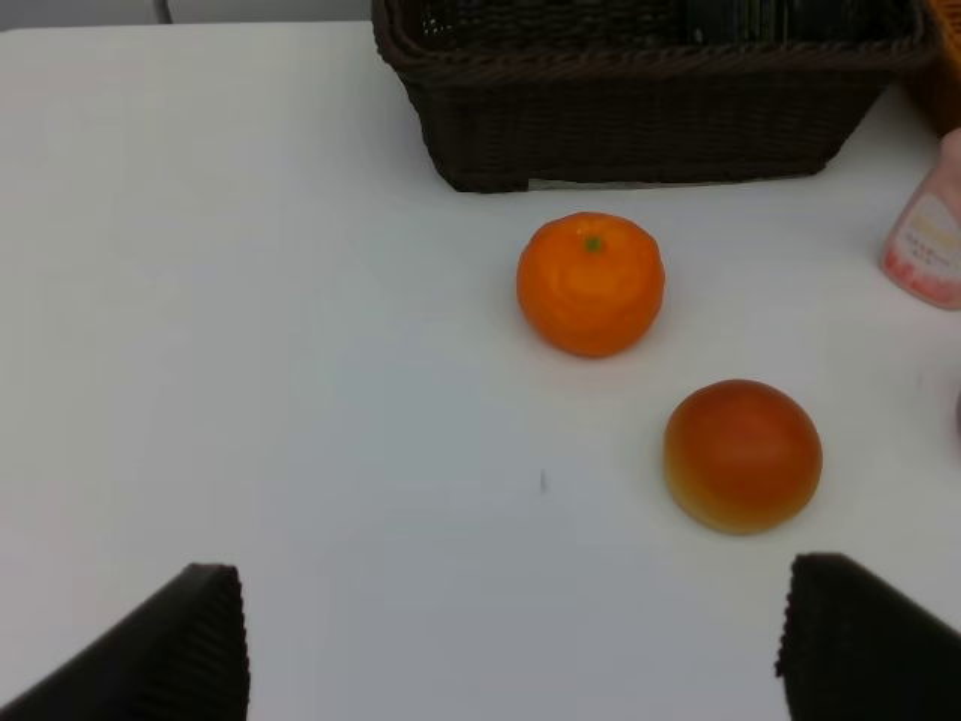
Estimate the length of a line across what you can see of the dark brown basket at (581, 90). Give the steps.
True span ≈ 23.0 cm
Edges: (409, 96), (876, 96)
Span in the image = 876 - 409 = 467 px
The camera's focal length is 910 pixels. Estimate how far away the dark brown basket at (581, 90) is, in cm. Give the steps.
Distance = focal length * true span / span in the image = 910 * 23.0 / 467 = 44.8 cm
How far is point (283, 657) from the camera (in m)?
0.346
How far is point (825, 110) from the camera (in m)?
0.462
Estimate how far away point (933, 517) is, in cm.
38.7
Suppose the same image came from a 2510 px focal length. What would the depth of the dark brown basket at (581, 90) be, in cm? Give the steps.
Distance = focal length * true span / span in the image = 2510 * 23.0 / 467 = 123.6 cm
